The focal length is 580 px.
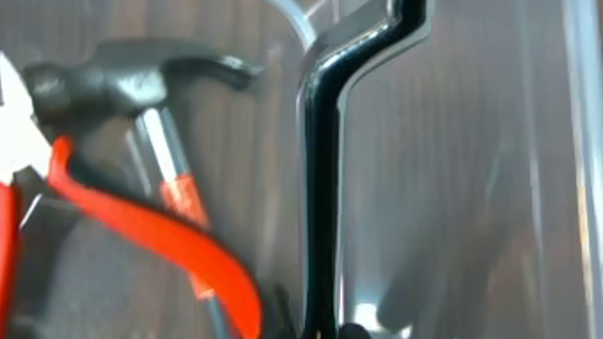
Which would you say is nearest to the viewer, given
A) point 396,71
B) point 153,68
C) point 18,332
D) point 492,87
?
point 18,332

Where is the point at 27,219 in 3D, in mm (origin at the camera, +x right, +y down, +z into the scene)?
(-77, 14, 164)

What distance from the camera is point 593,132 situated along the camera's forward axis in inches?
10.68

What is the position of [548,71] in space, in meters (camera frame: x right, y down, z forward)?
(0.115, -0.045, 0.264)

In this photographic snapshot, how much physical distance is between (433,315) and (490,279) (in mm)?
32

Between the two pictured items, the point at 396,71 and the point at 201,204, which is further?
the point at 396,71

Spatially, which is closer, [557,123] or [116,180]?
[116,180]

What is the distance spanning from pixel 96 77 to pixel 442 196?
0.442 ft

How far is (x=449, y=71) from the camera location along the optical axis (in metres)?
0.238

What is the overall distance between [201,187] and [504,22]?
6.24 inches

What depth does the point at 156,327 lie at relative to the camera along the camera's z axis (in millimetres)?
175

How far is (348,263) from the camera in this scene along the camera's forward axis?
0.673 ft

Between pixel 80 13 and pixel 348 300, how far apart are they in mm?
129

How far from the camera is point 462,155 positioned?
0.235m

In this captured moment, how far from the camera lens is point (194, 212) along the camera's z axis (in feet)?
0.597

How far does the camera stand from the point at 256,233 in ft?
0.629

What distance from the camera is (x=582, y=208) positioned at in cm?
26.1

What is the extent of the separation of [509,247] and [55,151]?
17.8cm

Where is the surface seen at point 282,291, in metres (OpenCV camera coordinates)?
(-0.006, 0.041, 0.193)

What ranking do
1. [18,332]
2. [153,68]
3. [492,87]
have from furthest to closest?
[492,87]
[153,68]
[18,332]

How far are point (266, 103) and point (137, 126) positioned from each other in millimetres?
45

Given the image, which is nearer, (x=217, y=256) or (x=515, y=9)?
(x=217, y=256)

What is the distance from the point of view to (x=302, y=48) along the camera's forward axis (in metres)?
0.209
